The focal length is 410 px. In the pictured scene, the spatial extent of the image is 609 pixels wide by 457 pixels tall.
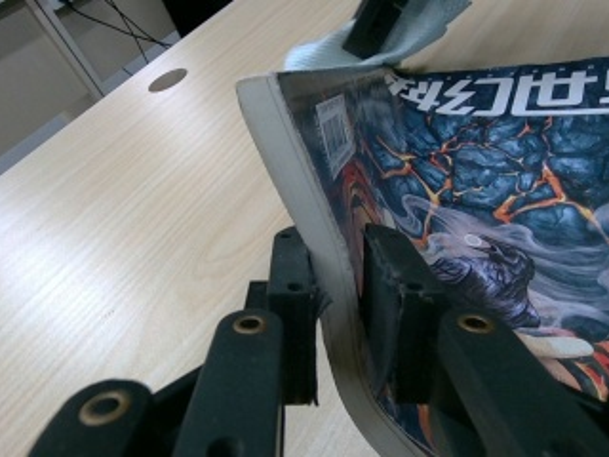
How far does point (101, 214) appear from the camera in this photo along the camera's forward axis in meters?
0.322

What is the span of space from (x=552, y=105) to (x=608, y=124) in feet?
0.099

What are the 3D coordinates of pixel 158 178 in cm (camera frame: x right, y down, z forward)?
(-11.7, -4.1, 33.2)

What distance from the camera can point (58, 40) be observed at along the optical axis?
57.01 inches

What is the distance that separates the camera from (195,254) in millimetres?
257

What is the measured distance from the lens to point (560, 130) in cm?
21.2

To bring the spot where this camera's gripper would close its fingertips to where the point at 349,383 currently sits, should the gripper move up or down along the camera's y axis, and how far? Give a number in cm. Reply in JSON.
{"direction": "down", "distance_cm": 2.6}

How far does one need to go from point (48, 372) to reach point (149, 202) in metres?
0.133

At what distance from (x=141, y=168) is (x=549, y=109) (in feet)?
0.989

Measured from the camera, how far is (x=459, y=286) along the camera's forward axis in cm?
18.0

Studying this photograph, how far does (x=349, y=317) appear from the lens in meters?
0.090

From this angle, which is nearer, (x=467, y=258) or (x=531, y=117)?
(x=467, y=258)

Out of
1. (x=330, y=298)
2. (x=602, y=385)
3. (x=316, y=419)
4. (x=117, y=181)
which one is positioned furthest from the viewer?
(x=117, y=181)

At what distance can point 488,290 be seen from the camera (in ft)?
0.574

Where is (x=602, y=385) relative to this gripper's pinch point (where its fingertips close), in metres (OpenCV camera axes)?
(0.090, 0.045, 0.023)

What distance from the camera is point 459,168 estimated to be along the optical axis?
0.222 meters

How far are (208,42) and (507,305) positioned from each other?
483mm

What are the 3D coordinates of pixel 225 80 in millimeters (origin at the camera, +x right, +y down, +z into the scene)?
(-81, -150, 421)

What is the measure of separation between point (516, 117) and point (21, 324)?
0.325 metres

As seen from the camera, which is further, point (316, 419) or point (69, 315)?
point (69, 315)

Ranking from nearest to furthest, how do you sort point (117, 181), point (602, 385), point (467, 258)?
point (602, 385)
point (467, 258)
point (117, 181)

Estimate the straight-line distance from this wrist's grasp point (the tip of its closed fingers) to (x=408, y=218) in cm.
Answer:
10.7

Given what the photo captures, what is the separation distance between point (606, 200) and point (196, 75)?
15.88 inches

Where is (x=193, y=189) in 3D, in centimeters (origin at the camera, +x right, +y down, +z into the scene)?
(-8.2, -2.9, 30.6)

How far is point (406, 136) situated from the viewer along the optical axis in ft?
0.824

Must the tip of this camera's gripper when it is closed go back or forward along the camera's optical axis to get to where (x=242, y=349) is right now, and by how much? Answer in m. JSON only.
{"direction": "back", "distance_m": 0.051}

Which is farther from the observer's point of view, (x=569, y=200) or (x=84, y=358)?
(x=84, y=358)
